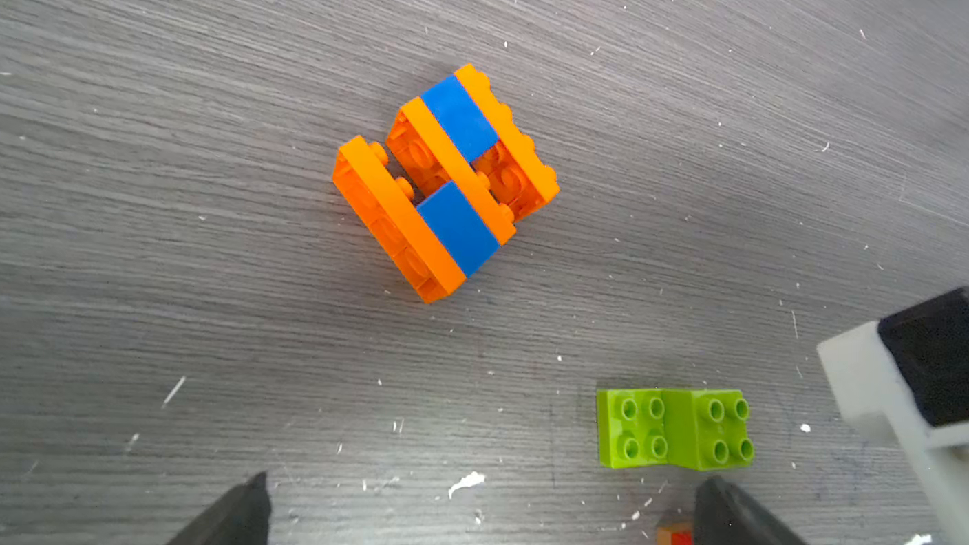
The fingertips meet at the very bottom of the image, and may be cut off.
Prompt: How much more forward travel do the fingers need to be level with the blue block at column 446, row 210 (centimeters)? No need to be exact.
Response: 10 centimeters

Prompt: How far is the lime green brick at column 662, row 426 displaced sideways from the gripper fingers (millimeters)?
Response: 91 millimeters right

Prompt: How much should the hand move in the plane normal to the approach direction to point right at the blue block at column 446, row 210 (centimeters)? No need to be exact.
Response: 1 centimeter left, 2 centimeters up

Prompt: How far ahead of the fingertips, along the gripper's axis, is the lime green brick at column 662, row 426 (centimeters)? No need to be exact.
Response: 10 centimeters

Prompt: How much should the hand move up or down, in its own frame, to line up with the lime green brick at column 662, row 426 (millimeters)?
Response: 80 millimeters down

